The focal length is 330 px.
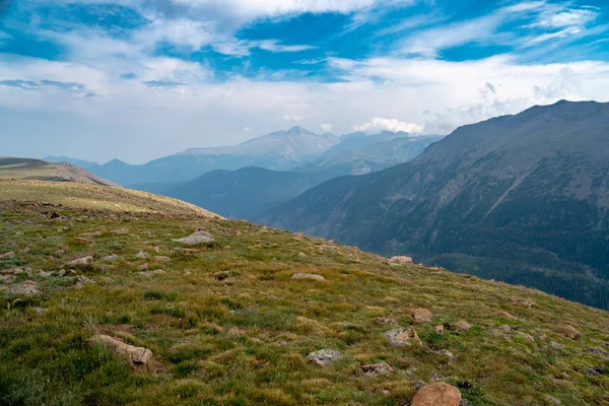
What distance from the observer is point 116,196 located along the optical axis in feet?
262

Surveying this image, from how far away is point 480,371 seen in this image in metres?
12.9

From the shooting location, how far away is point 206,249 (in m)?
29.8

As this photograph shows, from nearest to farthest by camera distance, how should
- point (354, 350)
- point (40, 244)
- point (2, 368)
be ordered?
1. point (2, 368)
2. point (354, 350)
3. point (40, 244)

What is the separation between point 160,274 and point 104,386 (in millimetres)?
12656

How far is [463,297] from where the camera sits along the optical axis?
24344mm

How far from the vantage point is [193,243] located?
31.0m

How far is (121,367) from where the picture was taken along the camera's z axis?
31.4 feet

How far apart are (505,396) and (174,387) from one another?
1078 centimetres

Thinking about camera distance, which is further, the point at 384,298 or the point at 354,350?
the point at 384,298

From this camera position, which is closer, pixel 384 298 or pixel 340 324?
pixel 340 324

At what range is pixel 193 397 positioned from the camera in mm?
8727

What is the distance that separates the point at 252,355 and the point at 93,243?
2206 centimetres

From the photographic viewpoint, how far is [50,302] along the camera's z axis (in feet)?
43.9

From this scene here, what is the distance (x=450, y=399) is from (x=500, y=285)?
96.5 feet

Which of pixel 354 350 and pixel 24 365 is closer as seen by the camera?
pixel 24 365

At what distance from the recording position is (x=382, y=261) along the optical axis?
36438 millimetres

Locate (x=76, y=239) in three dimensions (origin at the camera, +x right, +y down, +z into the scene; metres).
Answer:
(-19.01, 3.01, 27.27)

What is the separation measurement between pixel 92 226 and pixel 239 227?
17548 mm

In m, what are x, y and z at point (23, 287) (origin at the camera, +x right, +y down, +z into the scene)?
(-12.86, 3.88, 14.98)

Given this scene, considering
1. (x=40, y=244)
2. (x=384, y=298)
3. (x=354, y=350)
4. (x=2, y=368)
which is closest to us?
(x=2, y=368)

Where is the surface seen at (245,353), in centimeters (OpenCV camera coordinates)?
(-210, 533, 1156)

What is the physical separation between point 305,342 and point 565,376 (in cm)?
1094
